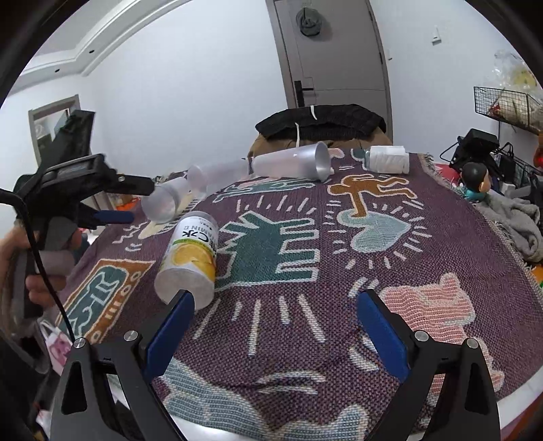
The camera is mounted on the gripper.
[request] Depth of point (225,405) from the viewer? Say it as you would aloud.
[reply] Twelve centimetres
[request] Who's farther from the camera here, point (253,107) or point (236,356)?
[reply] Point (253,107)
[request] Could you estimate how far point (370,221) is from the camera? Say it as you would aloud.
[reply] Twenty-eight centimetres
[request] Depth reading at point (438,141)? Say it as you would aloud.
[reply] Eighty centimetres
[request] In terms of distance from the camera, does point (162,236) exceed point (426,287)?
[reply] Yes
